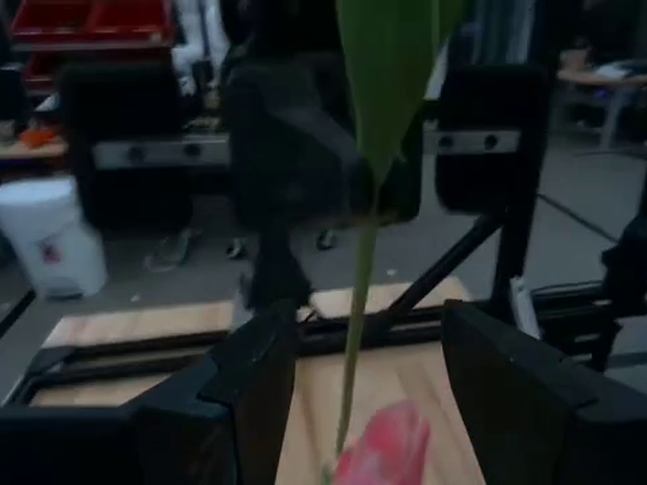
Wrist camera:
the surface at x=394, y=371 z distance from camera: 65 cm
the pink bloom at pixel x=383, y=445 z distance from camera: 17 cm
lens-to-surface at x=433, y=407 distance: 59 cm
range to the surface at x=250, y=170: 16 cm
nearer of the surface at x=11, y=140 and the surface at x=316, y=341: the surface at x=316, y=341
